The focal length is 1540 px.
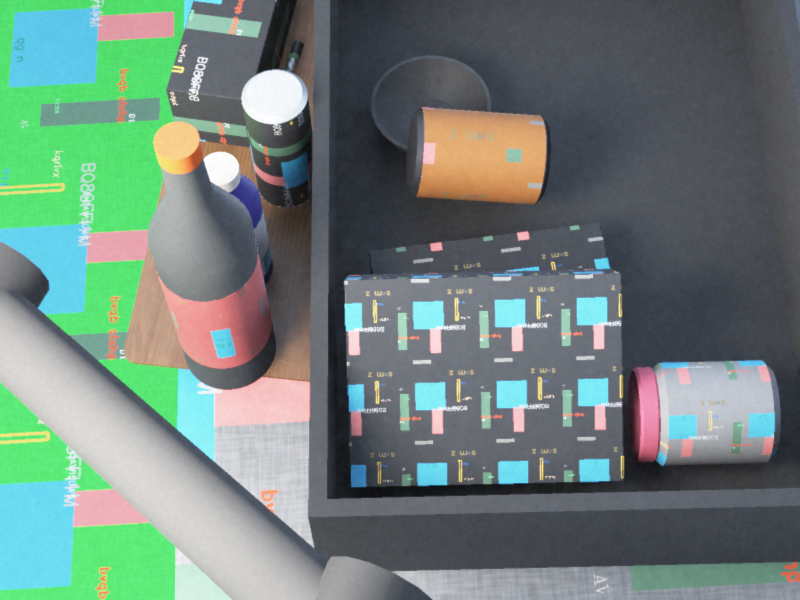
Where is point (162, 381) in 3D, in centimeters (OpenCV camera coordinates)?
(-31.6, 10.8, 205.0)

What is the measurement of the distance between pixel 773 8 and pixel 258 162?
45.3 cm

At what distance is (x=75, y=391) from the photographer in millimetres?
959

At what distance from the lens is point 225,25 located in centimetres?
134.4

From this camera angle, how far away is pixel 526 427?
1155mm

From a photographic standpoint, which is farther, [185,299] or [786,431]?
[786,431]

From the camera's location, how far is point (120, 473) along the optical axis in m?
0.925

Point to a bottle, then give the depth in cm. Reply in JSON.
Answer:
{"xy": [209, 268], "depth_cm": 108.9}

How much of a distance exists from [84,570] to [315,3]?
922 millimetres

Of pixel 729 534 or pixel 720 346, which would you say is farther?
pixel 720 346

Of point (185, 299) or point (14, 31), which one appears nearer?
point (185, 299)

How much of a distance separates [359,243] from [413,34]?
0.228 meters

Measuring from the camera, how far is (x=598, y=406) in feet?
3.782

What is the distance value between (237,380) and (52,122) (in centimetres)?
112.8

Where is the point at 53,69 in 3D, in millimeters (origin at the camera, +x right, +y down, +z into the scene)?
(-517, -344, 2302)

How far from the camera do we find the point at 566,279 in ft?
3.757

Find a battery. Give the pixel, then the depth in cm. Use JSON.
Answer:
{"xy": [294, 57], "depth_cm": 140.4}

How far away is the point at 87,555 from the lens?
1.936 meters

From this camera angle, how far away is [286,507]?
1.209m
